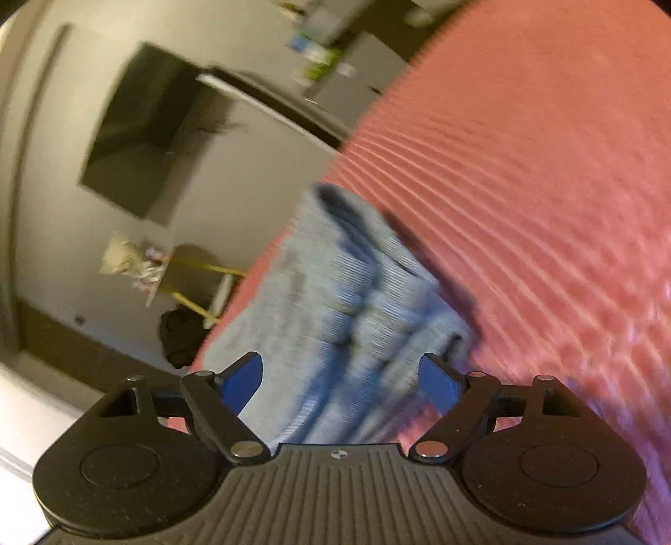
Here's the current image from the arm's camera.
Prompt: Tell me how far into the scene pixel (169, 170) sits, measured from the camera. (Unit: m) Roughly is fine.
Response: 1.61 metres

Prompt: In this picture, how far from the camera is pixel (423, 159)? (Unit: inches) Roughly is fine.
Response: 12 inches

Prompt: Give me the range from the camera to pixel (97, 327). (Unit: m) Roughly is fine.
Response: 2.21 metres

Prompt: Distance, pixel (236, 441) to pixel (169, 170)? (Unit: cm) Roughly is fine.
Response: 196 centimetres

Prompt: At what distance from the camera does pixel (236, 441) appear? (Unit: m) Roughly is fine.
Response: 0.06 metres

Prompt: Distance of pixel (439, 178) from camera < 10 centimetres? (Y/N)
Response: N

